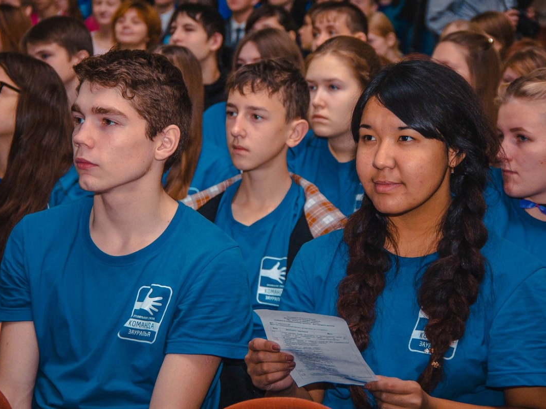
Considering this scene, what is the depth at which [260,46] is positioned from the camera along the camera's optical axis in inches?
169

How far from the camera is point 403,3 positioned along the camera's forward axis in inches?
262

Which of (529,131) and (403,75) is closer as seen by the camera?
(403,75)

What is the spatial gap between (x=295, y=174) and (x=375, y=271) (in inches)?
54.3

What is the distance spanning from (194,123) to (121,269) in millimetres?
1648

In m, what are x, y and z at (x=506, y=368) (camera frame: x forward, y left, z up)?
(1.59, -0.61, -0.43)

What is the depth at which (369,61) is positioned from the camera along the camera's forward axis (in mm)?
3520

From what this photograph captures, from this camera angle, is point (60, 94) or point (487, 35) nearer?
point (60, 94)

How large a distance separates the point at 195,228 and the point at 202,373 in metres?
0.44

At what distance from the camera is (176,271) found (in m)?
1.79

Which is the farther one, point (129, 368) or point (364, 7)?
point (364, 7)

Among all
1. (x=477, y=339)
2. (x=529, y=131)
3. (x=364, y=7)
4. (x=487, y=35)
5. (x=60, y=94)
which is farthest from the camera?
(x=364, y=7)

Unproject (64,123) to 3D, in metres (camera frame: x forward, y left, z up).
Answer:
(2.98, 1.02, 0.40)

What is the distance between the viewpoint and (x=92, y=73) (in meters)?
1.86

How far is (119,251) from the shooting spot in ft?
6.10

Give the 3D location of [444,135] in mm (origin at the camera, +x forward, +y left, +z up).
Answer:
(1696, -477, 193)

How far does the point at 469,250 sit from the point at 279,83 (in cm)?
156

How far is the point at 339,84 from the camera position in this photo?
3385mm

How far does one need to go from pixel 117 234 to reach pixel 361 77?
1.95 meters

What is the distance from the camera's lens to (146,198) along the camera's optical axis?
1.90 metres

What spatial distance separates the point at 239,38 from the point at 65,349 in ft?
15.8

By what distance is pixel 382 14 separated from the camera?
5783 millimetres

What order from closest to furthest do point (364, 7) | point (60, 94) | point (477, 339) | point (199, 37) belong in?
point (477, 339), point (60, 94), point (199, 37), point (364, 7)
